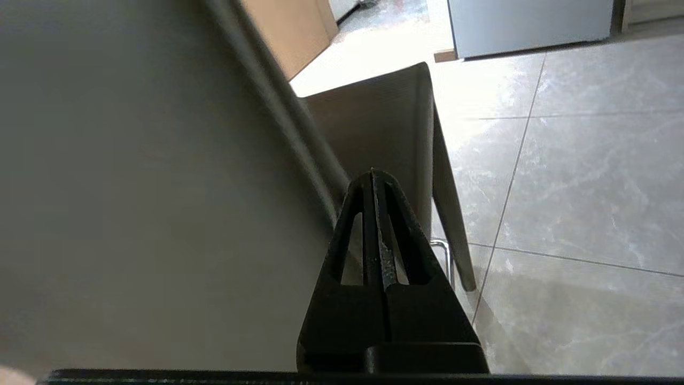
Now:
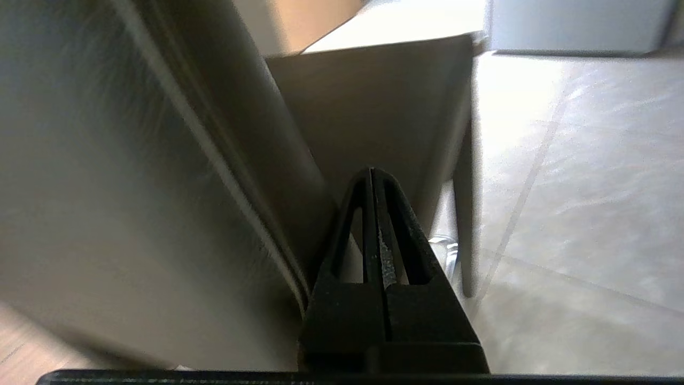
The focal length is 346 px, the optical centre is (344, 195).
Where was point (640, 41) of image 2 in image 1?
[598, 29]
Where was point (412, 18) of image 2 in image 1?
[384, 39]
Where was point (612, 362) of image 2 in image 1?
[608, 327]
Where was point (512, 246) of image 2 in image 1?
[504, 236]
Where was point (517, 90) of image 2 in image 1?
[489, 91]
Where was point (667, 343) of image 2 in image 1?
[654, 301]
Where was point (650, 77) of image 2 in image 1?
[608, 61]
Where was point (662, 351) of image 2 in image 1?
[651, 310]
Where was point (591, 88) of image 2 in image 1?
[556, 79]
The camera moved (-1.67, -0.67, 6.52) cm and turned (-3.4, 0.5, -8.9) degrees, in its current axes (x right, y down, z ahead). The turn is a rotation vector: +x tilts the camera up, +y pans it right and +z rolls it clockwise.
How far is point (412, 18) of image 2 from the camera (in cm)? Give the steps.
Same point in image 1: (384, 39)
Lens distortion: small
With the camera's turn undone = (384, 39) rotated by (3.4, -0.5, 8.9) degrees = (408, 22)
Disparity in x = 408 - 412 = -4 px, too small to triangulate
Estimated depth ≈ 209.8 cm
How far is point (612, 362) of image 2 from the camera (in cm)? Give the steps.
Same point in image 1: (608, 327)
Lens distortion: small
With the camera's turn undone = (608, 327) rotated by (3.4, -0.5, 8.9) degrees = (576, 341)
Disparity in x = 576 - 612 = -36 px
Pixels from centre = 576 - 344 = 232 px
Depth = (focal length × move right - pixels from centre × move ahead) / disparity = (346 × (-1.67) - 232 × 6.52) / (-36) = (-577.82 - 1512.64) / (-36) = -2090.46 / (-36) = 58.1 cm
